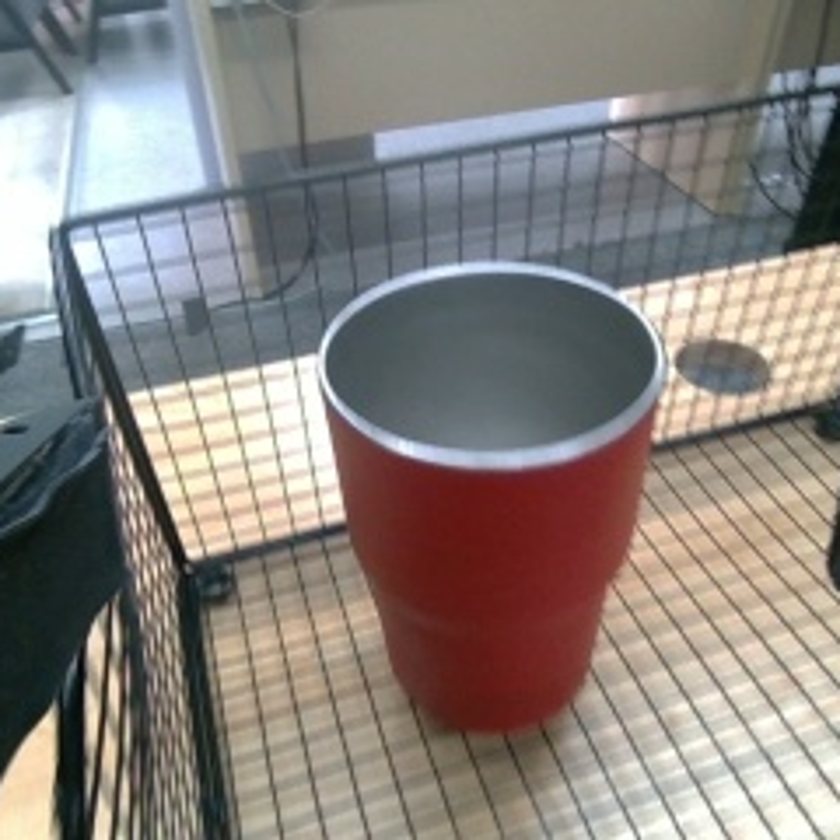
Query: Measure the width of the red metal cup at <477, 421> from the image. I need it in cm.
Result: About 7 centimeters
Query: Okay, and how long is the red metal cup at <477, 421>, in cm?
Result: About 15 centimeters
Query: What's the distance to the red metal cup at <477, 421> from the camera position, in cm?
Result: About 25 centimeters
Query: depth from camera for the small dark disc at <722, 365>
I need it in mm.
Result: About 408 millimeters
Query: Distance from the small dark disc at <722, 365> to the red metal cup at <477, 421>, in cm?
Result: About 22 centimeters
